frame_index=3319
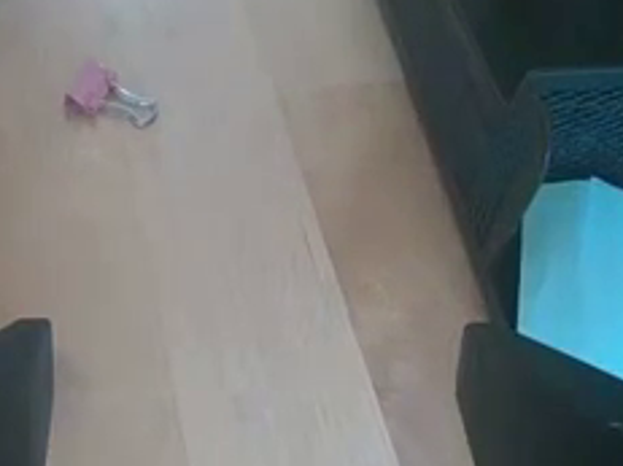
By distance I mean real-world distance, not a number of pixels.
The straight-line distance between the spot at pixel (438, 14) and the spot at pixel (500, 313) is 3.2 in.
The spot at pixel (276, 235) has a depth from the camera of 9.0 in.
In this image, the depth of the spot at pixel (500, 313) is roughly 8.8 in.
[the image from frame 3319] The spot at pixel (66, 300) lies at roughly 8.2 in from the camera.
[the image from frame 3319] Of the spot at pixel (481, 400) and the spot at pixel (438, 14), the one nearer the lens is the spot at pixel (481, 400).
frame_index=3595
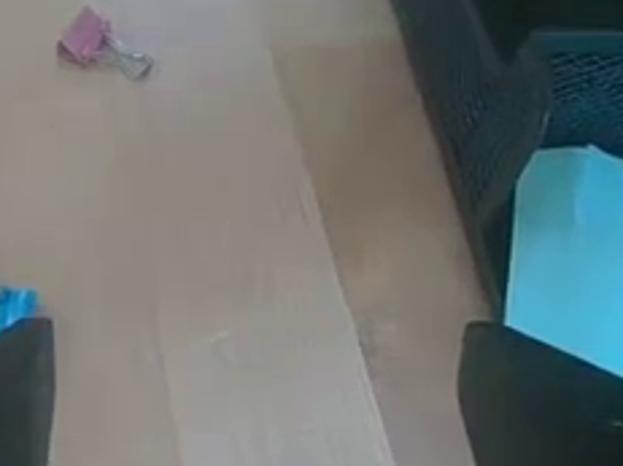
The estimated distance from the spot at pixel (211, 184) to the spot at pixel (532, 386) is 5.6 in.
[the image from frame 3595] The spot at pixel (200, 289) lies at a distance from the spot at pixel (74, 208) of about 1.5 in.
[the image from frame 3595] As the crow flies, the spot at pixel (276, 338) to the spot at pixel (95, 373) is 1.7 in.
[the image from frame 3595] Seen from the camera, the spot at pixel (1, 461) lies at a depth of 3.2 in.
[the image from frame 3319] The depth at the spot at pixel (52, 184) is 8.9 in.
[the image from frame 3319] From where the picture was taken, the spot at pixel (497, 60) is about 10.7 in away.
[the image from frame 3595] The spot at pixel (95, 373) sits 7.5 in from the camera.
